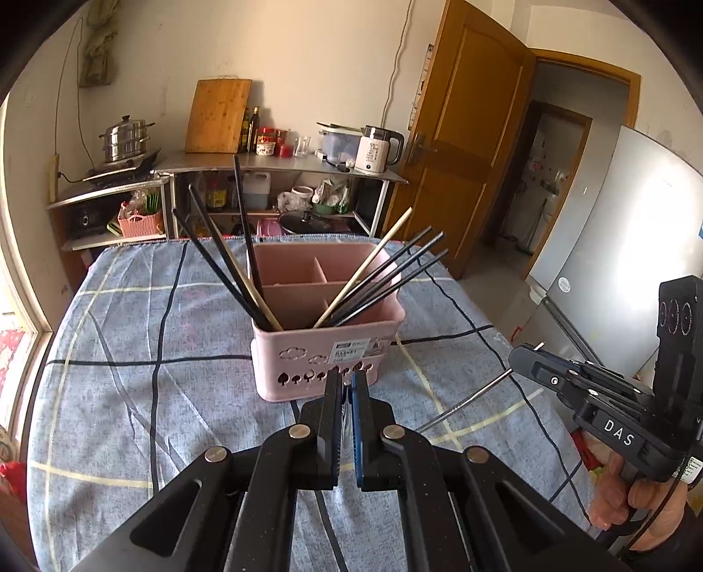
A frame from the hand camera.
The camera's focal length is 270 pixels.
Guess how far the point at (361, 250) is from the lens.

304 mm.

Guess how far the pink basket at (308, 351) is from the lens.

248 mm.

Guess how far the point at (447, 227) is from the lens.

1667 mm.

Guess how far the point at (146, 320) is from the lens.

309 mm.

